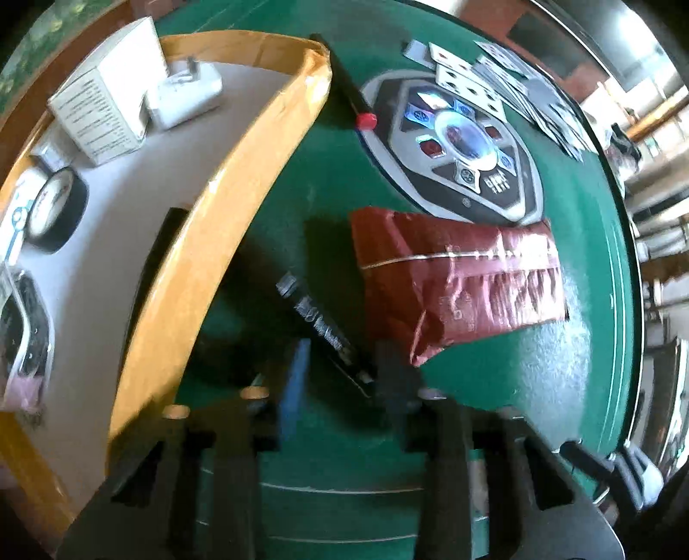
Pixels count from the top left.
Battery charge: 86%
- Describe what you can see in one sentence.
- My gripper is over a green table holding black markers, a shiny dark red packet, some playing cards and part of a wood-rimmed tray with small items in it.
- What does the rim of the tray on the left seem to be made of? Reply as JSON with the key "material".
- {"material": "wood"}
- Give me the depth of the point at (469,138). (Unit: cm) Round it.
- Around 18 centimeters.
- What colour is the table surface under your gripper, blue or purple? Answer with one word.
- Green
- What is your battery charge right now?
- 86%
